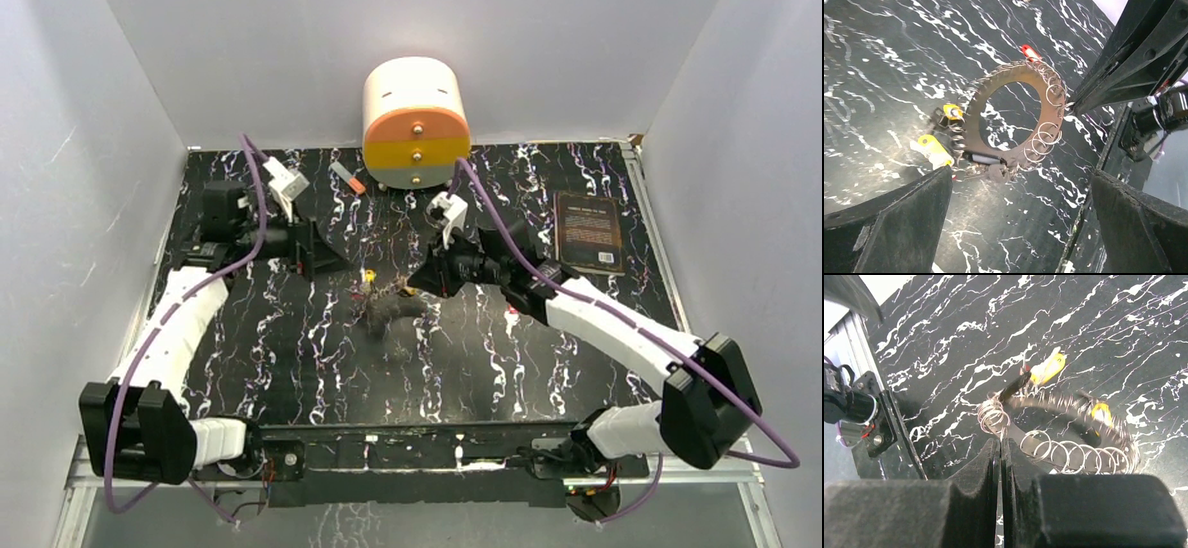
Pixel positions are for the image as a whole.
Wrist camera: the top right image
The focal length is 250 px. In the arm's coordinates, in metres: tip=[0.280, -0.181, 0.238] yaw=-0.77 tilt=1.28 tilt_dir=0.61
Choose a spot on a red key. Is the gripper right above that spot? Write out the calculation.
Red key: pixel (1030, 52)
Where the gripper would land: (933, 205)
Gap right in the image ≈ 0.145 m
Gap up in the image ≈ 0.300 m
Image right, in the arm's axes = (cos(yaw), sin(yaw)) = (cos(-0.77), sin(-0.77)) = (0.718, -0.696)
Image up, in the arm's axes = (-sin(yaw), cos(yaw)) = (0.696, 0.718)
Move = gap right * image right + gap up * image up = 0.145 * (0.718, -0.696) + 0.300 * (0.696, 0.718) = (0.313, 0.114) m
New position = tip + move = (0.280, -0.181) + (0.313, 0.114) = (0.593, -0.067) m
Distance to move = sqrt(0.313^2 + 0.114^2) = 0.333 m
Lined up (within 0.02 m)? 0.333 >= 0.02, so no
